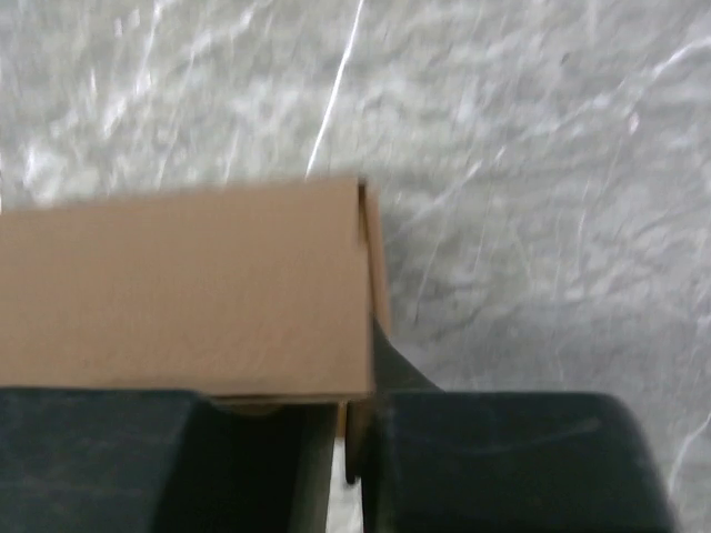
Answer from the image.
Operator: Nearer to camera: pixel (416, 364), or pixel (316, 138)?
Robot: Pixel (416, 364).
Operator: How far is pixel (316, 138) away from pixel (286, 128)? I need it in m.
Robot: 0.017 meters.
Operator: Say the depth of pixel (498, 24). I need it in m.
Robot: 0.231 meters.
Operator: What distance is pixel (418, 58) from the camera at? I need it in m.
Robot: 0.231 meters.
Operator: How far into the scene is pixel (692, 311), counting from the camera? I need it in m.
Robot: 0.216 meters.
Operator: In the actual world, pixel (418, 58) is how far from pixel (692, 311)? I need it in m.
Robot: 0.190 meters.
